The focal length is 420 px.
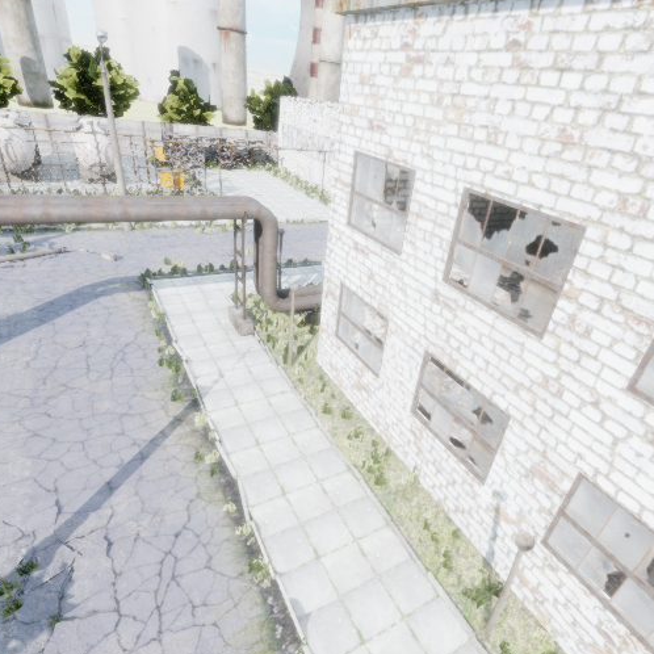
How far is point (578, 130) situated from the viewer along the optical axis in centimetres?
646

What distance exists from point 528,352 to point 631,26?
511 centimetres

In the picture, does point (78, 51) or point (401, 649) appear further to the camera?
point (78, 51)

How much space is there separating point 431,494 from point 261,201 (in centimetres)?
3291

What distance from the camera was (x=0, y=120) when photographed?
35.7 metres

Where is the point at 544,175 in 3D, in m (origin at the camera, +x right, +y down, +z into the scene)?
(3.75, -2.59, 7.07)

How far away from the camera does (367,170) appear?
13.5m

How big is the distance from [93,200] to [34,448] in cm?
779

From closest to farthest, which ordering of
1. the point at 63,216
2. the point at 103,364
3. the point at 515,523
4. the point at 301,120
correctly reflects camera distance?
the point at 515,523, the point at 63,216, the point at 103,364, the point at 301,120

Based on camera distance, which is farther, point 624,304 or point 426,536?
point 426,536

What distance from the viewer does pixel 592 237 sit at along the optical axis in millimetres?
6457

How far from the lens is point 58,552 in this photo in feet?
30.7

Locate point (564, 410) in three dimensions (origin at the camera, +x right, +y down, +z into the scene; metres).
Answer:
(4.36, 1.53, 7.30)

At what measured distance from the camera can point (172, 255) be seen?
25.3m

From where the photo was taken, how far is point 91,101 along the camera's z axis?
4847 cm

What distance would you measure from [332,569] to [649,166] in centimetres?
963

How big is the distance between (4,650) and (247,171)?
49325 millimetres

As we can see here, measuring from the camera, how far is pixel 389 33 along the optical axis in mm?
10109

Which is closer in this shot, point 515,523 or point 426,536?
point 515,523

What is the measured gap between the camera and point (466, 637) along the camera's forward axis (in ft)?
26.6

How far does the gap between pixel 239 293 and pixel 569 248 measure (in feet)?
48.2

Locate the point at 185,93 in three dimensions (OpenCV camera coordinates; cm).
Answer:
(-1619, -2707, 5201)

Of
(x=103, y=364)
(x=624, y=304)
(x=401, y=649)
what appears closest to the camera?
(x=624, y=304)
